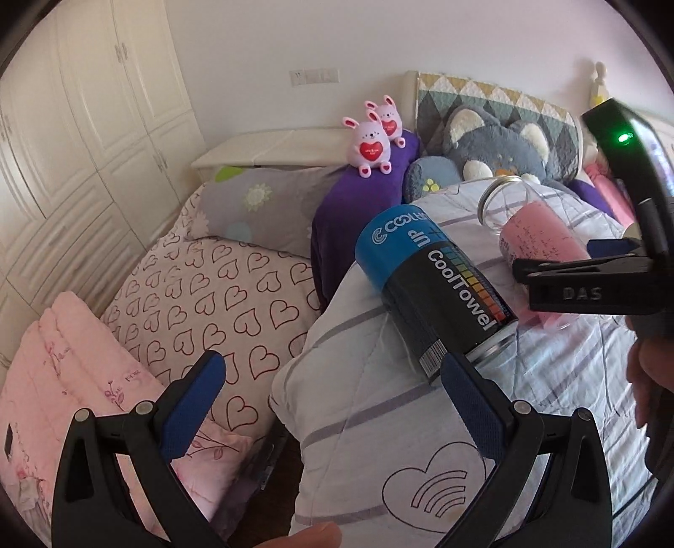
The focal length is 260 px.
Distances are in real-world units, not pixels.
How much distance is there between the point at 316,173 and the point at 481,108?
653 millimetres

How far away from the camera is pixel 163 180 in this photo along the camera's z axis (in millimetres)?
1351

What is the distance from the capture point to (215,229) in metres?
0.971

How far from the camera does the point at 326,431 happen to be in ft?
0.472

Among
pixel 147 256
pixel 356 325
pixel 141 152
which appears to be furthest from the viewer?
pixel 141 152

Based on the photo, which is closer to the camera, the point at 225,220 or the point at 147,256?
the point at 225,220

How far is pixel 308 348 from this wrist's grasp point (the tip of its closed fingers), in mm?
77

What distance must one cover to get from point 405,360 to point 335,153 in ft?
3.275

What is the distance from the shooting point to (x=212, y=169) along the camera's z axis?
47.12 inches

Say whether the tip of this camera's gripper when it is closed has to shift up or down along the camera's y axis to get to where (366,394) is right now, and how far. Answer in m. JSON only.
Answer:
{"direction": "down", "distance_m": 0.040}

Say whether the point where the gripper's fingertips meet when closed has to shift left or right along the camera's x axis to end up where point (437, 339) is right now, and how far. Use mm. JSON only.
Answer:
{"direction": "right", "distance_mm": 55}

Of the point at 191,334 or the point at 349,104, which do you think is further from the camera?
the point at 349,104

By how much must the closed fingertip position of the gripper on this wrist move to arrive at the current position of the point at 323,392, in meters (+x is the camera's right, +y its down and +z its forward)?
(-0.005, 0.043, 0.034)

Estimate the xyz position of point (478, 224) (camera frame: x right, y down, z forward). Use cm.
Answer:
(15.9, -5.6, 24.4)

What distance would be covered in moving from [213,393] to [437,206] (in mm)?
277

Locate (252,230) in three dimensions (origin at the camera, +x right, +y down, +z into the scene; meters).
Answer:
(-0.286, -0.169, 0.902)

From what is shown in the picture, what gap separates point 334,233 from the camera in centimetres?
54.8

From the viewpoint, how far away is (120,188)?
3.518 ft

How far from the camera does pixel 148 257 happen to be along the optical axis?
100.6 centimetres

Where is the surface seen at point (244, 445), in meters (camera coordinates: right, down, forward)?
(-0.190, 0.369, 0.460)

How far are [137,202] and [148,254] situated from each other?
20.01 inches

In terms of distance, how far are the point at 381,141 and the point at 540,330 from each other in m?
0.569

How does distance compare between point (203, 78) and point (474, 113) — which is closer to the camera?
point (474, 113)

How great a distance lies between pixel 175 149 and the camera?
4.450 ft

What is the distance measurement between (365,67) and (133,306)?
4.701 feet

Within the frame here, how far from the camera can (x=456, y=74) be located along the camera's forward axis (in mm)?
739

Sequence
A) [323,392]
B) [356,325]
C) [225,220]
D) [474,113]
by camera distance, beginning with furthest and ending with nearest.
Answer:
[225,220], [474,113], [356,325], [323,392]
